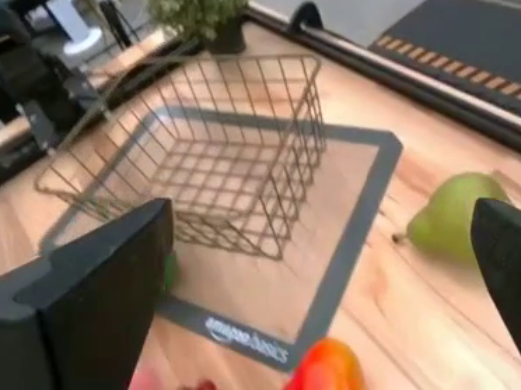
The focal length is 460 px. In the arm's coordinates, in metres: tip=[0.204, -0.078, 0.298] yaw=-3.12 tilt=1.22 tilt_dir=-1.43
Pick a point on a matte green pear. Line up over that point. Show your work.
Matte green pear: pixel (437, 231)
Spot straight below the gripper: below the picture
Offset right in the picture ≈ 0.043 m
Offset up in the picture ≈ 0.171 m
Picture right, in the arm's axes = (cos(yaw), sin(yaw)) = (cos(-3.12), sin(-3.12)) = (-1.000, -0.022)
Picture up, in the arm's axes = (-sin(yaw), cos(yaw)) = (0.022, -1.000)
Move = offset right × picture right + offset up × picture up = 0.043 × (-1.000, -0.022) + 0.171 × (0.022, -1.000) = (-0.039, -0.172) m
Goal = tip + move = (0.204, -0.078) + (-0.039, -0.172) = (0.165, -0.250) m
Length of the move = √((-0.039)² + (-0.172)²) = 0.176 m
Lined up already (within 0.02 m)? 0.176 ≥ 0.02, so no
